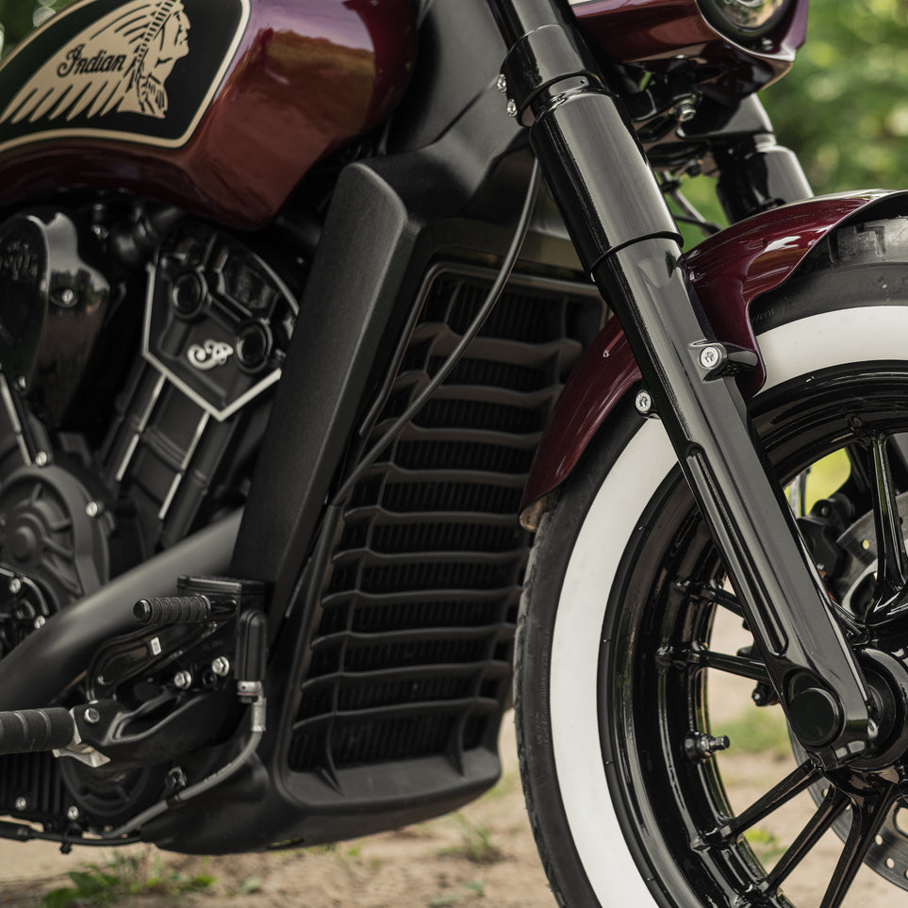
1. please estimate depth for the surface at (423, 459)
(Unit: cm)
152
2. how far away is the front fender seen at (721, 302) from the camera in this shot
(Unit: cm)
129
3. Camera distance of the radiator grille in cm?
156
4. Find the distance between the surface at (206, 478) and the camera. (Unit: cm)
154
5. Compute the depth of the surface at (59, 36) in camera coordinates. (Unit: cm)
159
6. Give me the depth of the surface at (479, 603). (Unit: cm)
161
